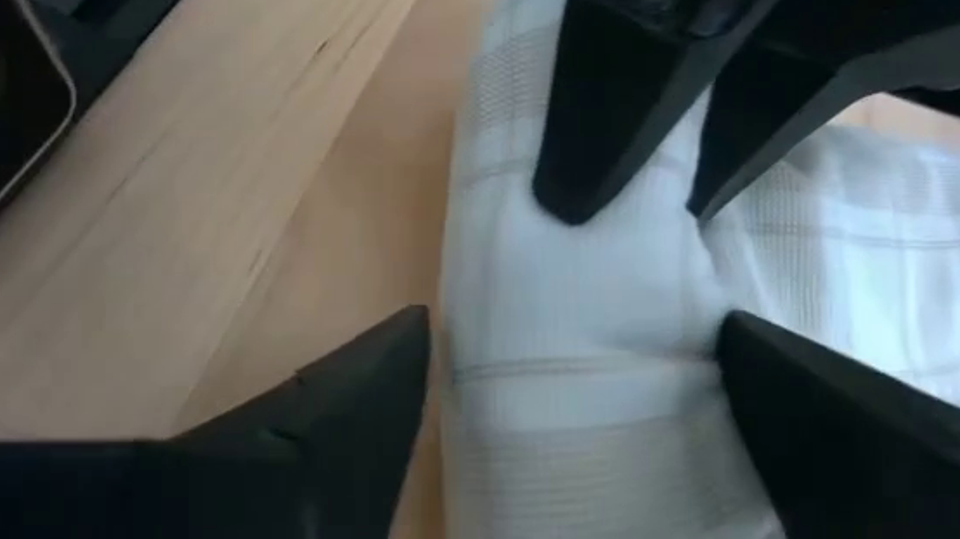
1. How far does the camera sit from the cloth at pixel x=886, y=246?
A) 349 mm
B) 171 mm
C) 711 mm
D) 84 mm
B
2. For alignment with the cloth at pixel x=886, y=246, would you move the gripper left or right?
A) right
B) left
A
